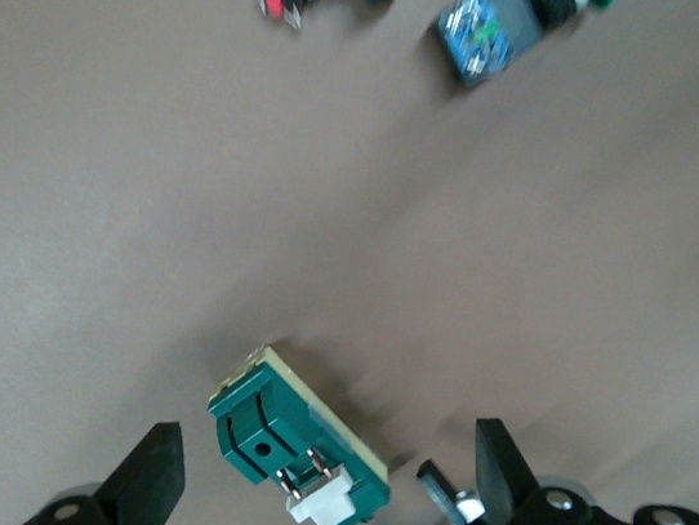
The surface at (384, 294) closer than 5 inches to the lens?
nope

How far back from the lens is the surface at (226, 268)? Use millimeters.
~283 millimeters

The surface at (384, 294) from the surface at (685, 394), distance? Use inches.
~8.4 inches

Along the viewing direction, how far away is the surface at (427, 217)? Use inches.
~10.9 inches

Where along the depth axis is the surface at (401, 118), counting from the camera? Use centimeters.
~25.7 centimeters

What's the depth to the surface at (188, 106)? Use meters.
~0.253 meters

